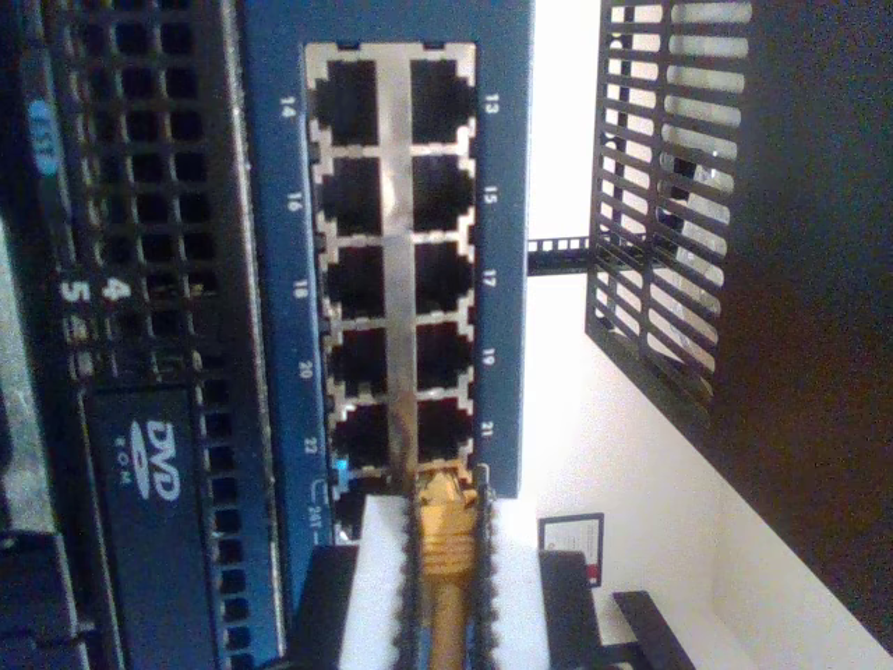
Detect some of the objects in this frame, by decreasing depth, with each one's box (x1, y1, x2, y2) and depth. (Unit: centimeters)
1. black vented metal panel: [586, 0, 893, 650]; 38.1 cm
2. black vented metal panel: [47, 0, 276, 669]; 12.3 cm

